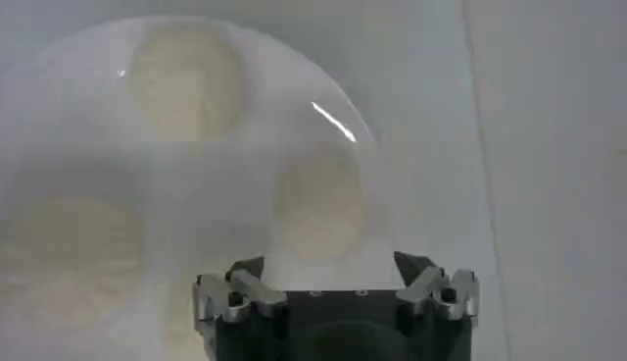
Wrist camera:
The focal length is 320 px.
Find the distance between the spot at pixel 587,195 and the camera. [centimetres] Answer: 38.2
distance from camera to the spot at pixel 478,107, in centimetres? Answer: 38.8
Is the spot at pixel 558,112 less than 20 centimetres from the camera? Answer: No
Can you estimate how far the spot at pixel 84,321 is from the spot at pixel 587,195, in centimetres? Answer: 52.0
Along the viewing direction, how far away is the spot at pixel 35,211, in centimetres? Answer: 20.8
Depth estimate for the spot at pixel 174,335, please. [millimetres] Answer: 235
